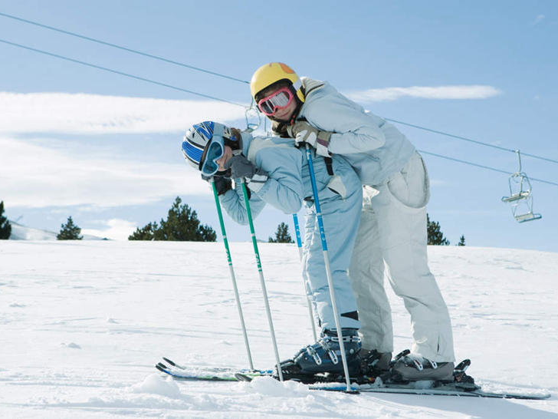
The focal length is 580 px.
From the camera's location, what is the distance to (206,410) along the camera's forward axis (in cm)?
245

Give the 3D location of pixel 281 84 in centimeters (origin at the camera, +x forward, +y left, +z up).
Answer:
(340, -2, 73)

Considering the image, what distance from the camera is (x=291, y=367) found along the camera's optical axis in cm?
340

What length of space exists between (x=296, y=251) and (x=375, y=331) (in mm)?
9750

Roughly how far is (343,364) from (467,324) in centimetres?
388

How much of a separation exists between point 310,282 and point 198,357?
1.32 metres

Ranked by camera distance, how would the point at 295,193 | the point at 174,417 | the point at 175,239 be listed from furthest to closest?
the point at 175,239
the point at 295,193
the point at 174,417

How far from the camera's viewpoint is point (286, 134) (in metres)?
3.67

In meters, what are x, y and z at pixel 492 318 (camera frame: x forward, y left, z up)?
(7.04, -2.59, -1.32)

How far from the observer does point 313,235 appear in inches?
137

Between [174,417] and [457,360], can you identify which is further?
[457,360]

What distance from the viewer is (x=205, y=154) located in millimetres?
3362

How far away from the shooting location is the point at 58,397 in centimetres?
260

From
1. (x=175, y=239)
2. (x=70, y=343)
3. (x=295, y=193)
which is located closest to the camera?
(x=295, y=193)

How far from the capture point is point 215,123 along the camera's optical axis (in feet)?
11.3

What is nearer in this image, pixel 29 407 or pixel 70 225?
pixel 29 407

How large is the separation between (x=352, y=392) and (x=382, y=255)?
1.02 meters

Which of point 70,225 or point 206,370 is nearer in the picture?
point 206,370

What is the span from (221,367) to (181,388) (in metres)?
0.99

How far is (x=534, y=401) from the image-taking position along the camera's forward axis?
3.18 meters

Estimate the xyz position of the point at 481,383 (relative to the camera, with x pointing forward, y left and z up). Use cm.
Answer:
(379, -133, -113)

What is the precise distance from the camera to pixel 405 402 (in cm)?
295

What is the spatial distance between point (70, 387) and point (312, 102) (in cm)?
201
